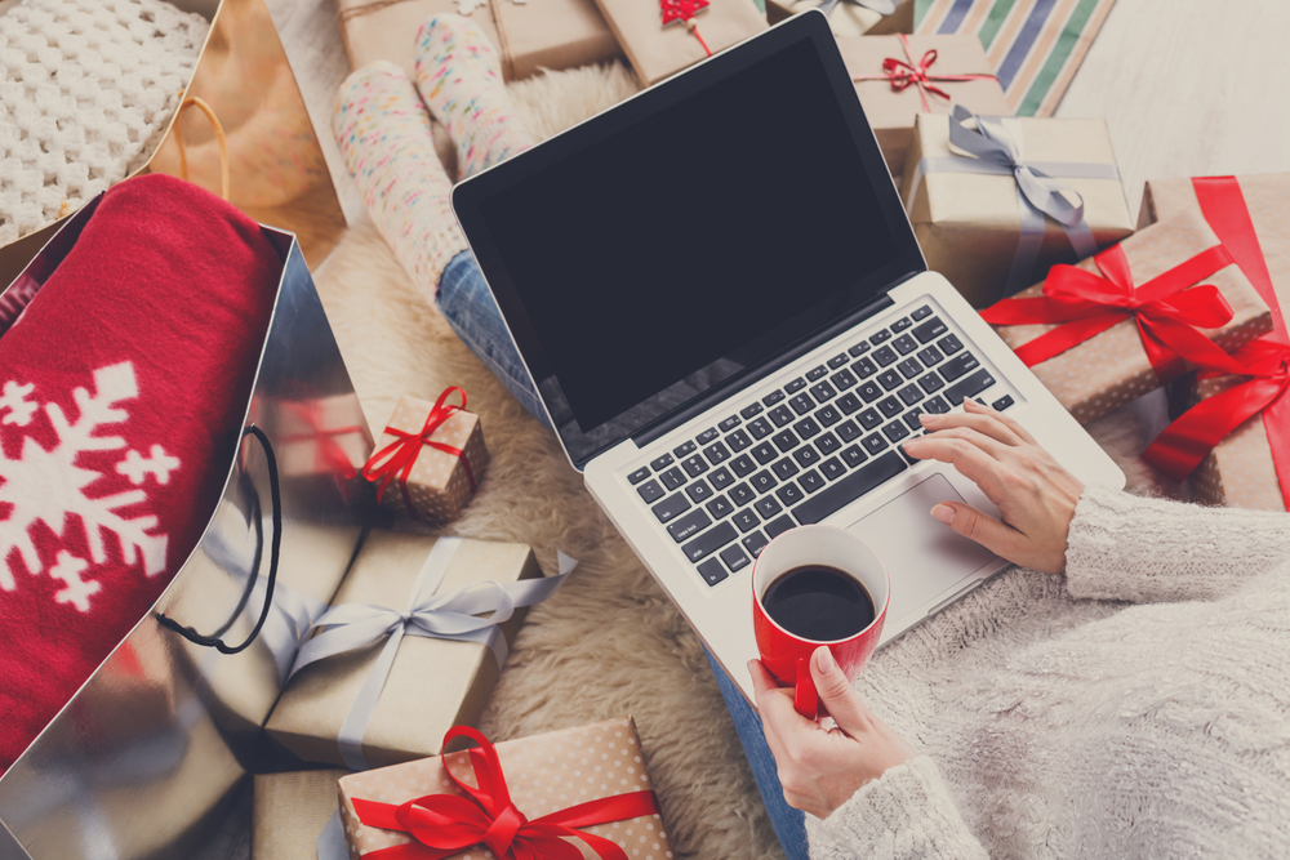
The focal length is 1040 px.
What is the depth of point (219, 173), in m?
0.852
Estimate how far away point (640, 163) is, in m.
0.649
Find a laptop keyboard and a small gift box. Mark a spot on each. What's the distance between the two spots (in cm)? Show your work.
Laptop keyboard: pixel (808, 444), depth: about 70.0 cm
Small gift box: pixel (410, 651), depth: about 73.0 cm
Difference in the image plane: about 30.9 cm
Depth difference = 73.0 - 70.0 = 3.0 cm
Straight-line distance = sqrt(difference in the image plane^2 + depth difference^2) = sqrt(30.9^2 + 3.0^2) = 31.0 cm
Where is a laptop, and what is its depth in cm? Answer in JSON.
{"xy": [747, 332], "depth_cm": 71.2}
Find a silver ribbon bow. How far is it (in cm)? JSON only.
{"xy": [418, 623], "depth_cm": 73.5}
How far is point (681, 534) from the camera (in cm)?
66.9
